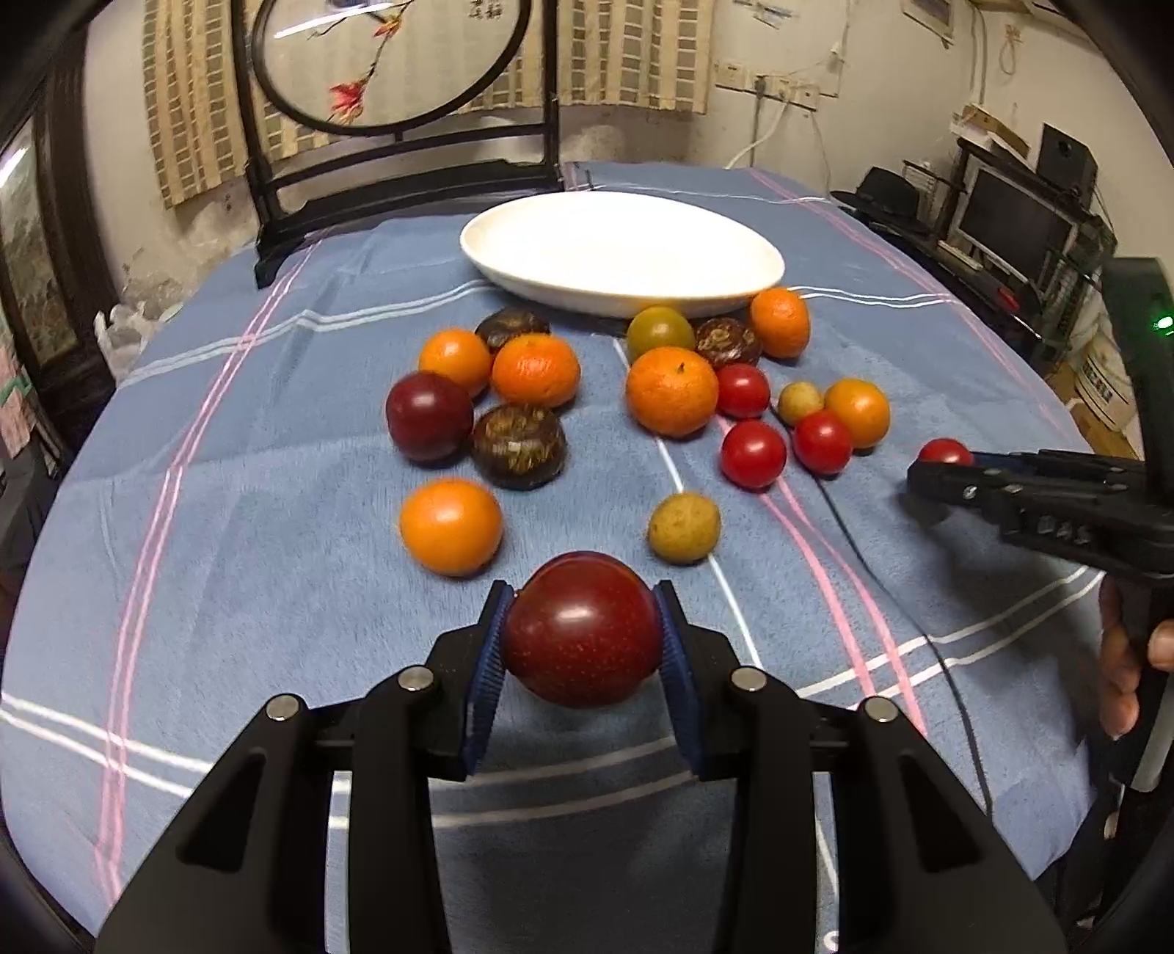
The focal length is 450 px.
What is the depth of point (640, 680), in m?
0.102
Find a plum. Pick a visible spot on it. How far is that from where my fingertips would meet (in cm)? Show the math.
Where the fingertips would meet: pixel (579, 600), depth ≈ 13.1 cm
Plum: pixel (584, 630), depth ≈ 9.7 cm
Forward = object depth - fingertip depth = 9.7 - 13.1 = -3.4 cm
Right of the fingertips ≈ 0.1 cm
Down from the fingertips ≈ -0.2 cm
Distance = √(forward² + right² + down²) = √((-3.4)² + 0.1² + (-0.2)²) = 3.4 cm
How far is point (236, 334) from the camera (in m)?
0.292
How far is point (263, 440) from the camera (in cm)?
21.2
